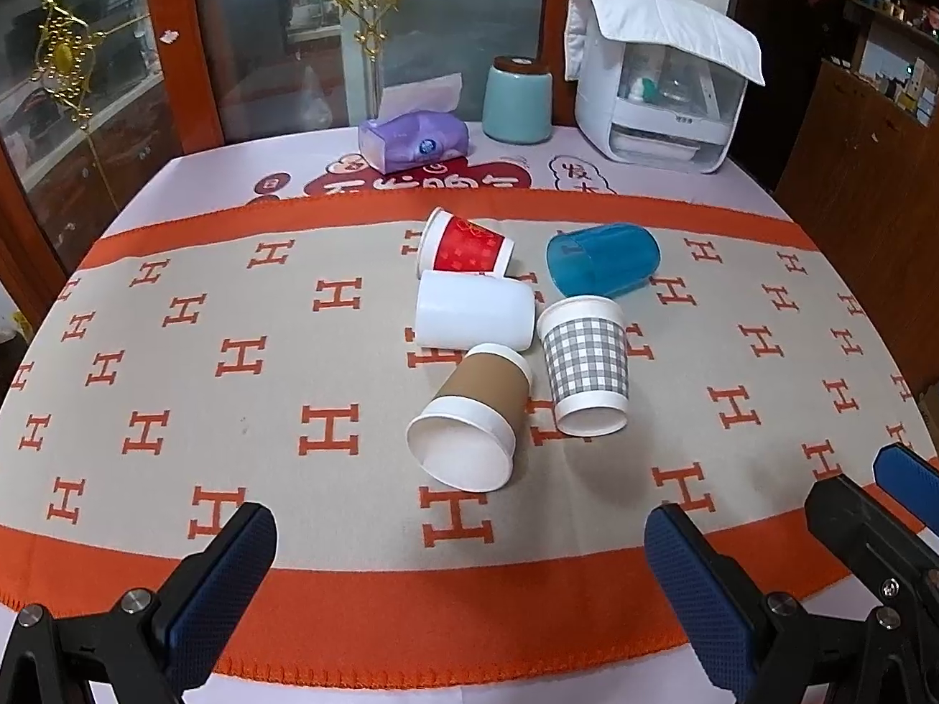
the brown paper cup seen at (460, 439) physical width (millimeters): 60
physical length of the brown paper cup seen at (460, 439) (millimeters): 101
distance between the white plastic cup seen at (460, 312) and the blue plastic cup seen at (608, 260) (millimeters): 153
